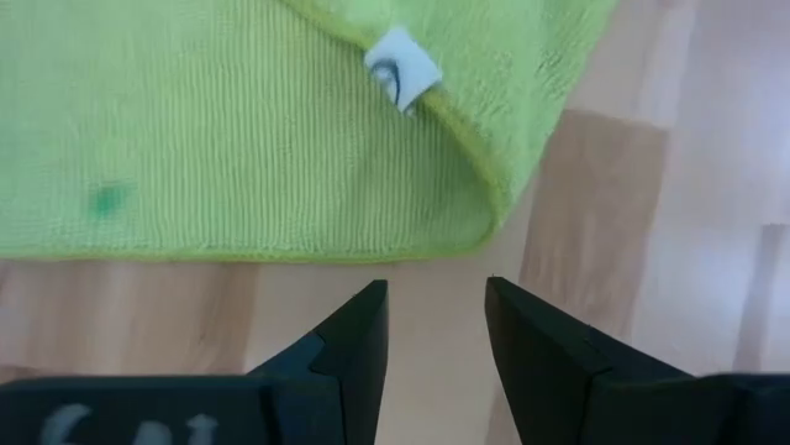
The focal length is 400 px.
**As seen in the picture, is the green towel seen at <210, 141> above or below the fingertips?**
above

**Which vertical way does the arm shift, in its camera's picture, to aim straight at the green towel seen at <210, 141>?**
up

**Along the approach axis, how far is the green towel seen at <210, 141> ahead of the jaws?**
30 millimeters

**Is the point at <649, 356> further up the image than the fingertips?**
no

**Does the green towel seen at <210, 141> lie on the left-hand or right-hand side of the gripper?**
left

